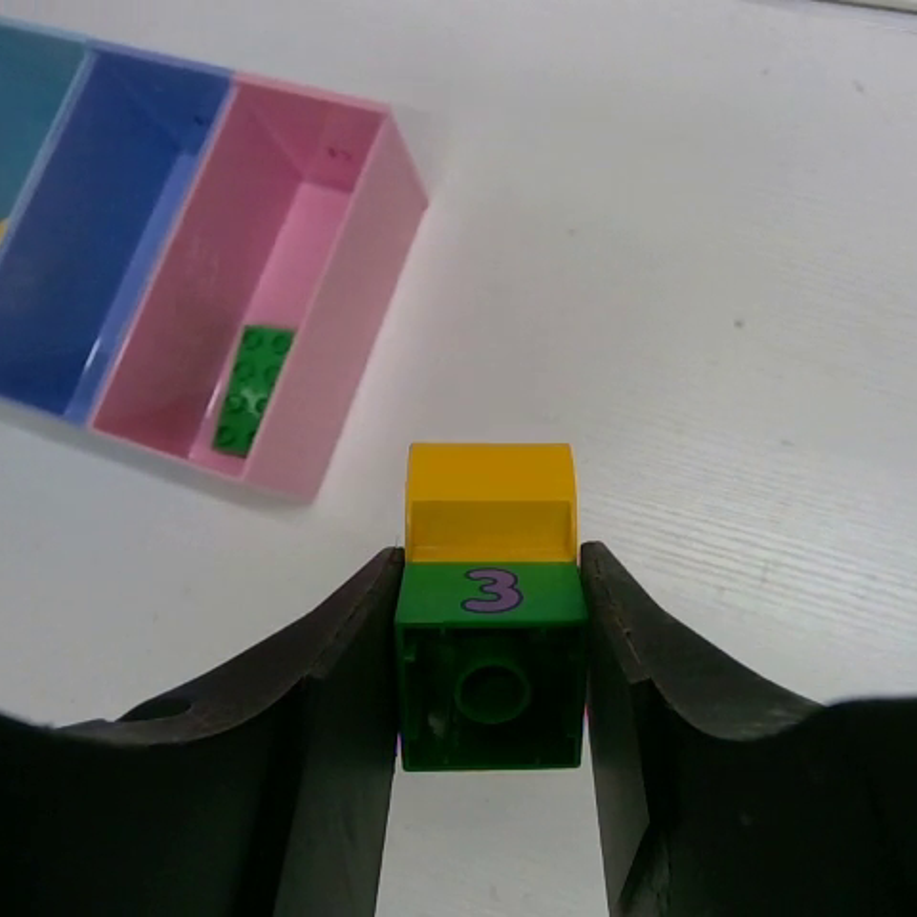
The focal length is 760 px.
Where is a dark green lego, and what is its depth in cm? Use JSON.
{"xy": [262, 352], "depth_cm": 36.3}
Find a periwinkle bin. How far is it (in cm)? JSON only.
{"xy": [37, 342], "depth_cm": 35.3}
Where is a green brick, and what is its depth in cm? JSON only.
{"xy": [491, 635], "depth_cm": 12.1}
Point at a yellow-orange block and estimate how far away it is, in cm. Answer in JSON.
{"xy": [495, 505], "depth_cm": 13.9}
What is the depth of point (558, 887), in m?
0.32
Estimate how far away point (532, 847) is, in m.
0.32
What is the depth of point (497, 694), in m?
0.12
